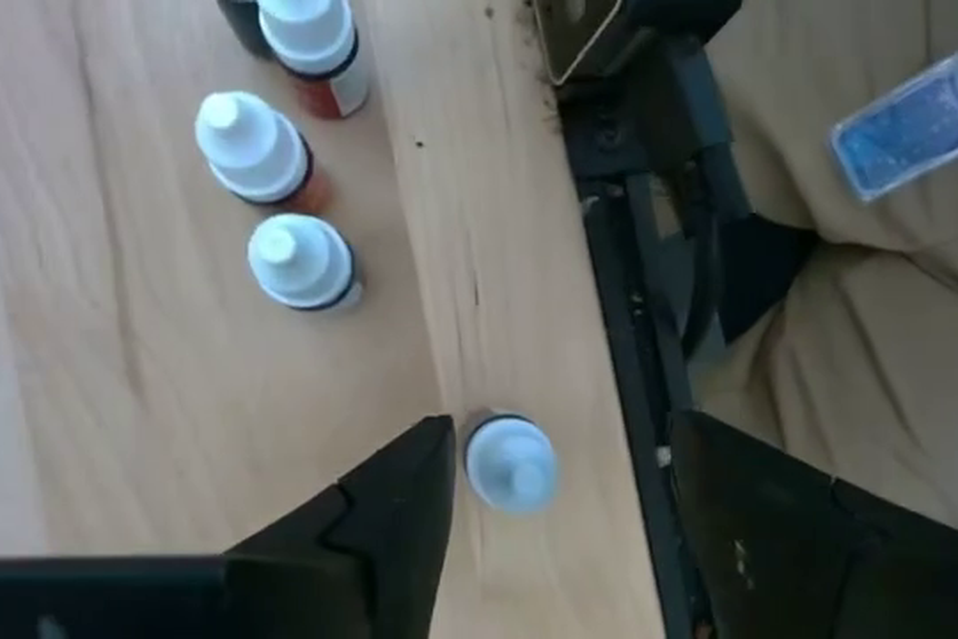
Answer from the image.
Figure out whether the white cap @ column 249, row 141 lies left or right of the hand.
Left.

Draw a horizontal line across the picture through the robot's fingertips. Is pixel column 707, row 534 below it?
Yes.

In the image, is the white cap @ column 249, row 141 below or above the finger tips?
Above.

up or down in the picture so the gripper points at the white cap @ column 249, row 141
Up.

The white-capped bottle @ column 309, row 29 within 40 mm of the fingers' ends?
No.

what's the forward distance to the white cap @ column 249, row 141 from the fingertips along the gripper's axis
7 mm.

